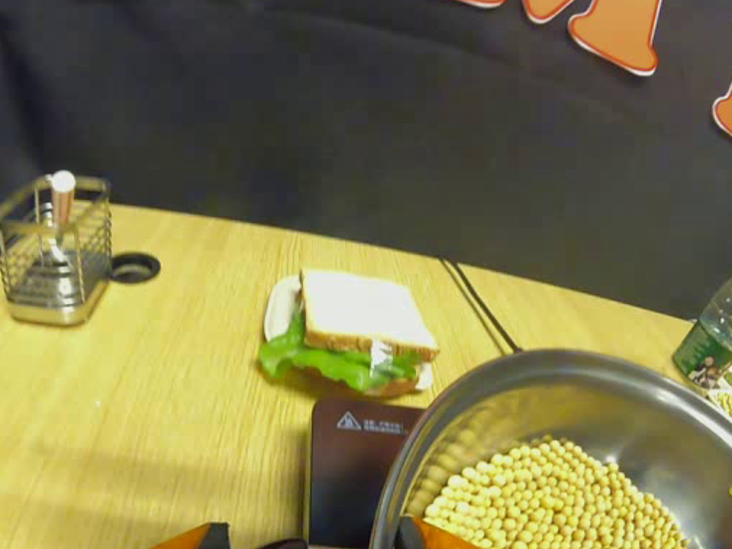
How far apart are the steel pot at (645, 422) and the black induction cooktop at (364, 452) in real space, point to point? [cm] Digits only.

17.2

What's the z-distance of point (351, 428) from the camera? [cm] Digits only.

26.0

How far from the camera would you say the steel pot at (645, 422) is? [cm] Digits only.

22.9

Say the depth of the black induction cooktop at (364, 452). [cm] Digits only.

24.3

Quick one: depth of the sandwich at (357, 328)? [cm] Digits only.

36.6

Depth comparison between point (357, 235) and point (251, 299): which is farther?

point (357, 235)

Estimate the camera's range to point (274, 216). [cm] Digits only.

61.3

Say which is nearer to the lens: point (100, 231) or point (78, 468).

point (78, 468)

